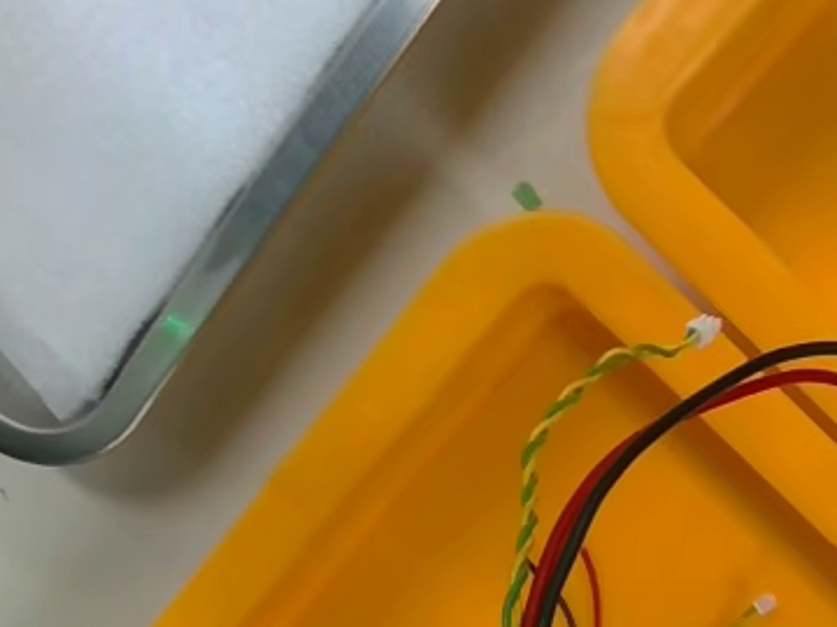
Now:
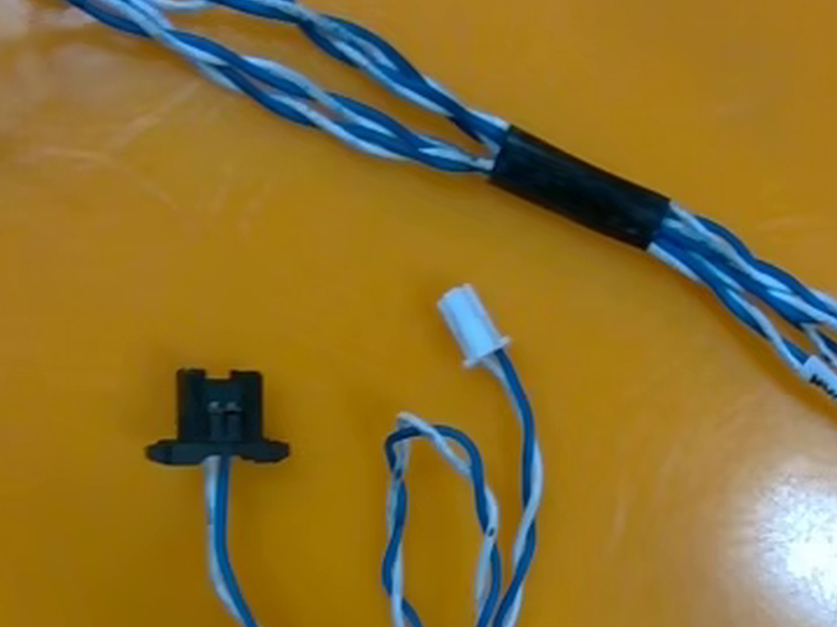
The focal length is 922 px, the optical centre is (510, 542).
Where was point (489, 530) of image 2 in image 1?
out of view
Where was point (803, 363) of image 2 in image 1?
out of view
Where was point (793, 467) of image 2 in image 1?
out of view
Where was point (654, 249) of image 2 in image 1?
out of view
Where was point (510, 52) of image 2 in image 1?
out of view
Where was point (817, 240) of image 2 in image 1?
out of view
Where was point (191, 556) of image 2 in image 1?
out of view
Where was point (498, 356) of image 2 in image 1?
out of view
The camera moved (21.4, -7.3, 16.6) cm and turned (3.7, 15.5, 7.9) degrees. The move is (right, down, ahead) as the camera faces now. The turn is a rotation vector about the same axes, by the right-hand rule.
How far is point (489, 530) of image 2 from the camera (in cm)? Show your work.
In image 1: out of view, so can't triangulate
Depth by eye ≈ 10.5 cm
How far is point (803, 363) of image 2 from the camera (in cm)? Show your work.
In image 1: out of view, so can't triangulate
Depth by eye ≈ 10.8 cm
